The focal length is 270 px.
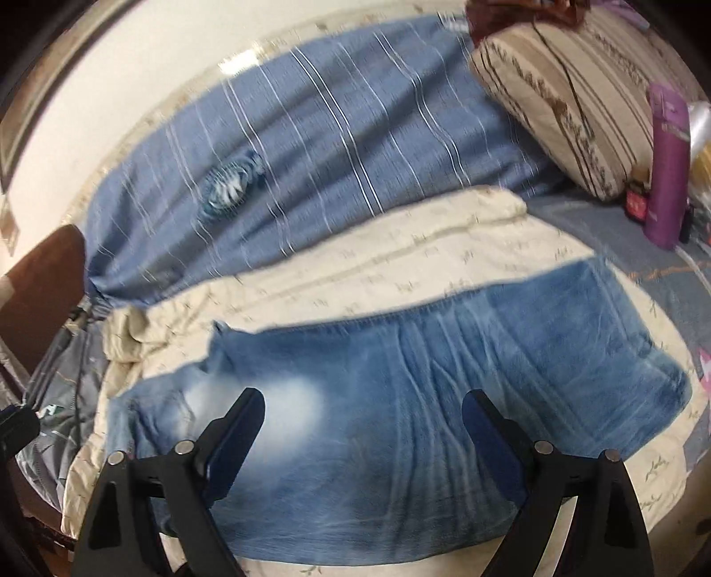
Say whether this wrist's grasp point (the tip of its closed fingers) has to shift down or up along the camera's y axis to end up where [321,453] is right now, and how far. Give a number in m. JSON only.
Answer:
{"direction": "down", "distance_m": 0.057}

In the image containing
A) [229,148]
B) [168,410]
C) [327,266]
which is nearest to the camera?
[168,410]

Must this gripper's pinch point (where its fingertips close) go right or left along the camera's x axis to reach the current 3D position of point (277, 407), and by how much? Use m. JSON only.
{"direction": "left", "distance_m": 0.068}

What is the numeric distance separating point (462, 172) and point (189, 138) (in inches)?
21.23

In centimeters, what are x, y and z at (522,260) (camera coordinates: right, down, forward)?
(16.8, -5.3, 24.2)

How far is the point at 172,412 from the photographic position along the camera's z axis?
0.670ft

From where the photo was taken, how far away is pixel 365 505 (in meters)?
0.135

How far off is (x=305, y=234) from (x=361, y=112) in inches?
9.52

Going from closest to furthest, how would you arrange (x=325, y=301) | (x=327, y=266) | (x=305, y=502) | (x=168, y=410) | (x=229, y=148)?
(x=305, y=502), (x=168, y=410), (x=325, y=301), (x=327, y=266), (x=229, y=148)

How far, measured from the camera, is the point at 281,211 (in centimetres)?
43.9

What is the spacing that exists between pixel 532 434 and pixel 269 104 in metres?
0.597

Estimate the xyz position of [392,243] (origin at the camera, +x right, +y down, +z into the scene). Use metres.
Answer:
(0.042, -0.088, 0.343)

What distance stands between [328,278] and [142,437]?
28.8cm

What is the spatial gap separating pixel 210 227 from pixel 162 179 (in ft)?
0.640

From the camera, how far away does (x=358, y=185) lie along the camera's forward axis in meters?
0.411

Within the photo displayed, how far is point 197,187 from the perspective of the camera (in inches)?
17.16

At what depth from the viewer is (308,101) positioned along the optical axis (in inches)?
15.12

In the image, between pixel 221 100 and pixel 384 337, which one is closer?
pixel 384 337

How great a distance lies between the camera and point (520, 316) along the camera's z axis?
18.8cm

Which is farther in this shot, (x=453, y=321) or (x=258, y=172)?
(x=258, y=172)

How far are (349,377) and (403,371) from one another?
1.66 inches

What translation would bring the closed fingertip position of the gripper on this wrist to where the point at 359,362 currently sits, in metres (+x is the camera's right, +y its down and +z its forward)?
(-0.001, 0.003, 0.083)

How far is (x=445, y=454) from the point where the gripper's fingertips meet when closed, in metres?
0.073

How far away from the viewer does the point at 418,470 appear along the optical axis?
142mm

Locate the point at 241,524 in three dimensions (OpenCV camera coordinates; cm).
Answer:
(-8.0, 14.4, 12.9)

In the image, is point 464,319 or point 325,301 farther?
point 325,301

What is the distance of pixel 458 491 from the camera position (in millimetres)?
126
